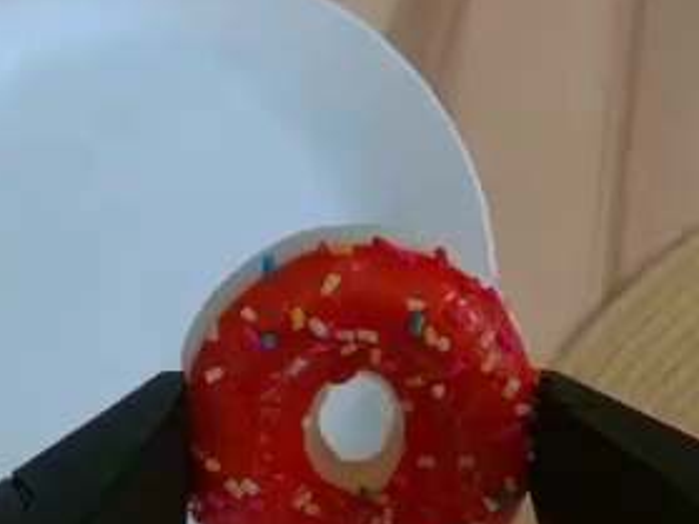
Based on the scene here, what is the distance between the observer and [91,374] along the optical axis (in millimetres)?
230

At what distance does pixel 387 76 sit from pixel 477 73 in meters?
0.038

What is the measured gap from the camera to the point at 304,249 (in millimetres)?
105

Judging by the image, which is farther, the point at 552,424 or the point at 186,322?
the point at 186,322

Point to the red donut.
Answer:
(359,424)

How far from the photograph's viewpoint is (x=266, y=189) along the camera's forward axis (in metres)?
0.246

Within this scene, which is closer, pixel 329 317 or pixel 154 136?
pixel 329 317

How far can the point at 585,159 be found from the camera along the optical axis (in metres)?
0.260

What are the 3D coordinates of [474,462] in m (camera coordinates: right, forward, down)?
(0.015, 0.099, 0.024)

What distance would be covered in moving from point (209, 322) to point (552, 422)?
0.044 m

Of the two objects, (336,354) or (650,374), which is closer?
(336,354)

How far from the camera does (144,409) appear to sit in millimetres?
89

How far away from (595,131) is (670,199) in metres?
0.031

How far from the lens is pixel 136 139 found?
0.246 m

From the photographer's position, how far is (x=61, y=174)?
0.794 ft

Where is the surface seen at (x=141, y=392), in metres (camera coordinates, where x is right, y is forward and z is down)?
(-0.025, 0.095, 0.016)

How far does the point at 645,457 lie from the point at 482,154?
7.32 inches

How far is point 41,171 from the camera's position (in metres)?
0.241
